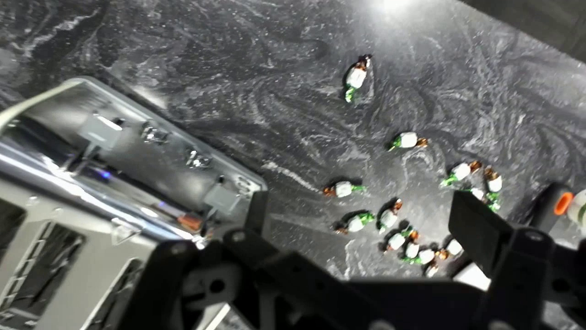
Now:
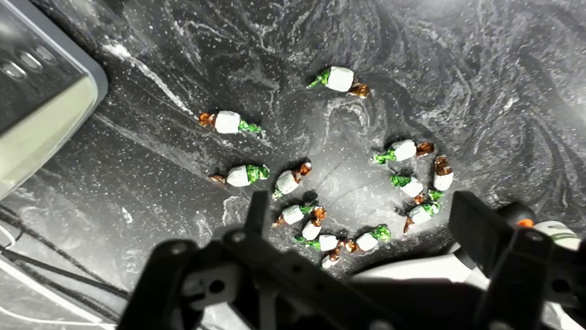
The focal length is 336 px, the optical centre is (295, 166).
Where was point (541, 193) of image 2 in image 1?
[569, 171]
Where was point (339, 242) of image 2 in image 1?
[434, 253]
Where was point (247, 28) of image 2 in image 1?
[344, 128]
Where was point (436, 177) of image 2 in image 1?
[489, 182]
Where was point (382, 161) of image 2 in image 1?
[449, 183]
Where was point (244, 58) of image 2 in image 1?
[345, 146]
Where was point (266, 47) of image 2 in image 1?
[358, 135]
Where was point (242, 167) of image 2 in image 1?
[356, 217]
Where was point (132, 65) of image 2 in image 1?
[279, 171]
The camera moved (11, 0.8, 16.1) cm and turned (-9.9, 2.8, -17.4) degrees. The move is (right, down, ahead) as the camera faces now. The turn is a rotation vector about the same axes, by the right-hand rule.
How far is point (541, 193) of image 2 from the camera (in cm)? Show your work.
In image 1: (569, 171)
Lens distortion: small
With the camera's turn undone = (569, 171) rotated by (9.9, -2.8, 17.4) degrees = (536, 191)
Disparity in x = 536 − 541 = -5 px, too small to triangulate
Estimated depth ≈ 40.3 cm
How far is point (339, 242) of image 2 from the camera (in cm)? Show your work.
In image 1: (434, 253)
Lens distortion: small
With the camera's turn undone = (434, 253) rotated by (9.9, -2.8, 17.4) degrees = (389, 226)
Disparity in x = 389 − 339 = 50 px
Pixels from centre = 389 − 295 = 94 px
Depth = (focal length × move right − pixels from centre × move ahead) / disparity = (336 × 11 − 94 × 16.1) / 50 = (3696 − 1513.4) / 50 = 2182.6 / 50 = 43.7 cm
